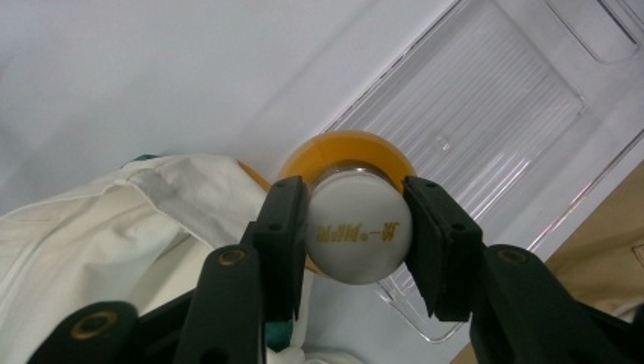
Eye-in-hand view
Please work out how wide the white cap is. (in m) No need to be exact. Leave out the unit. 0.03
